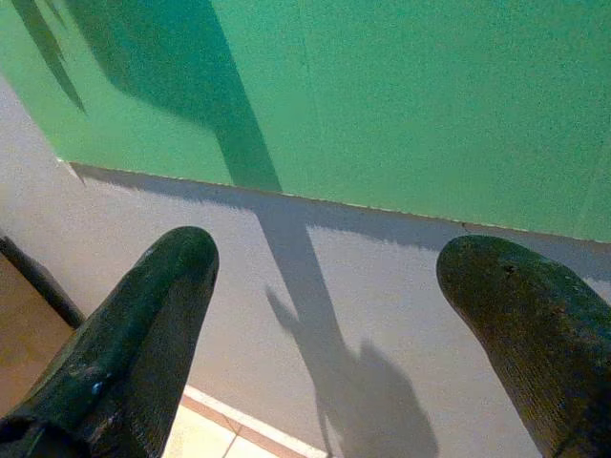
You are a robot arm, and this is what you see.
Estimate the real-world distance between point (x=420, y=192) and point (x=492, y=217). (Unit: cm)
3 centimeters

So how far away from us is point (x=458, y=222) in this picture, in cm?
19 centimeters

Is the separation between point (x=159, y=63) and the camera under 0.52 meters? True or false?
True

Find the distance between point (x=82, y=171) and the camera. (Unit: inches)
14 inches

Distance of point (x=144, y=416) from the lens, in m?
0.06 meters

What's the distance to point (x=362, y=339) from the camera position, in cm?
32 centimeters

